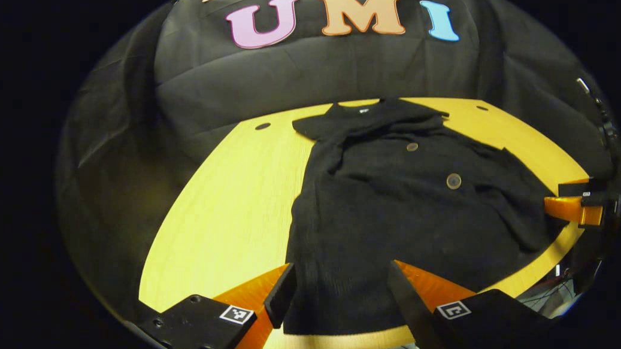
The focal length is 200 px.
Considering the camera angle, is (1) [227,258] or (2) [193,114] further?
(2) [193,114]

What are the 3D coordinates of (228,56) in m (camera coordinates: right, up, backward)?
(-0.361, 0.548, -0.583)

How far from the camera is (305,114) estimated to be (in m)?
0.633

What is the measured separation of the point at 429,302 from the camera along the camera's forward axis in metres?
0.063

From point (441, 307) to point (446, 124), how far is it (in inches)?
18.97

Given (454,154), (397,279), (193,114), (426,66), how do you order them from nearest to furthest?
(397,279), (454,154), (426,66), (193,114)

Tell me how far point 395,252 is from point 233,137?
600mm

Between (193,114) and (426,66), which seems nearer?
(426,66)

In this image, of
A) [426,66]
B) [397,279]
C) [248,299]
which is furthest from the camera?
[426,66]

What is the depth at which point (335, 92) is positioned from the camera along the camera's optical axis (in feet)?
2.282

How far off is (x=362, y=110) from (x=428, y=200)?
35.2 centimetres

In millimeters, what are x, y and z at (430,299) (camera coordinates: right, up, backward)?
(62, -77, -66)

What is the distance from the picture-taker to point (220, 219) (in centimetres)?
27.0

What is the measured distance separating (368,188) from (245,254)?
7.39 inches

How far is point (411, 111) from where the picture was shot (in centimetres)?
36.4

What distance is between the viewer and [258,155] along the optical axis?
424 millimetres

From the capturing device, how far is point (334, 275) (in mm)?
155

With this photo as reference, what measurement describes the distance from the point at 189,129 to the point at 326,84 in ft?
2.145

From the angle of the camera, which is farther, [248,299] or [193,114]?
[193,114]

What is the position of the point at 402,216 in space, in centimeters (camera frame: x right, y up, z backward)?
(10.4, -5.5, -19.5)

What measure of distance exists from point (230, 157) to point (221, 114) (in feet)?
1.326

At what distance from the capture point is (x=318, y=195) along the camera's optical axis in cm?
24.8

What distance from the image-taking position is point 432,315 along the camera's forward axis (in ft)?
0.168
